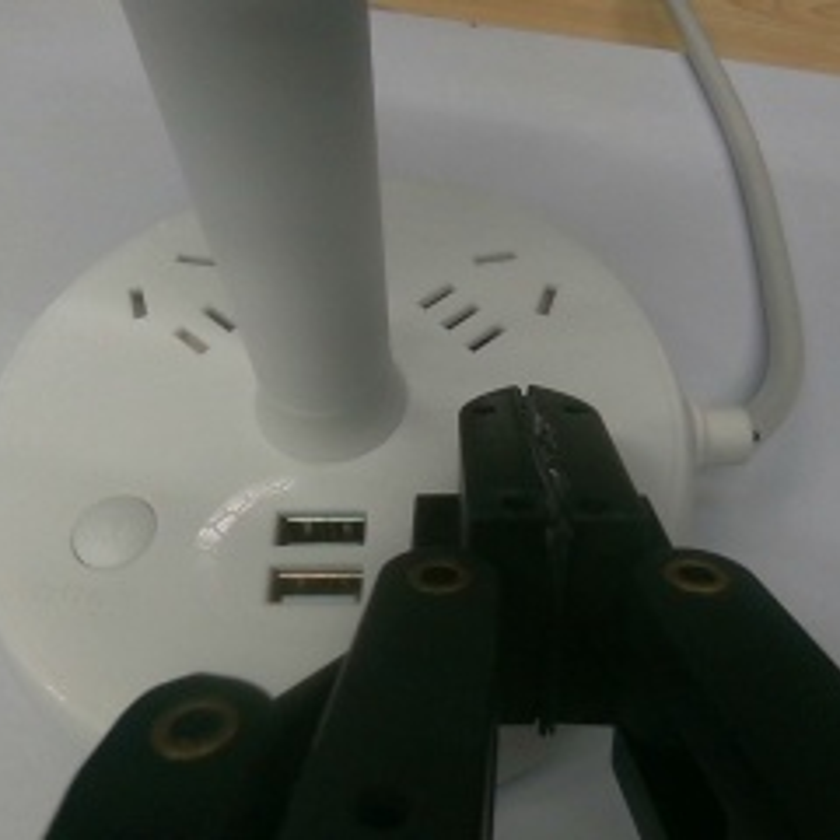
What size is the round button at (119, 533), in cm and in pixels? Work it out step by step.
Actual size ≈ 1.3 cm
Endpoints: (71, 533), (155, 533)
Size in pixels = 155 - 71 = 84 px
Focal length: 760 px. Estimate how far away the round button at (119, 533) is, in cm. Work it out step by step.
Depth = focal length · actual size / size in pixels = 760 · 1.3 / 84 = 11.8 cm
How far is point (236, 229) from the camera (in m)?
0.085
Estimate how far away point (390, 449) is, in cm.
11.9
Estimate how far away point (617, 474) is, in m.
0.084
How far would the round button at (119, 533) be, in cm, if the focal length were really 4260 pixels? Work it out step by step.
Depth = focal length · actual size / size in pixels = 4260 · 1.3 / 84 = 65.9 cm
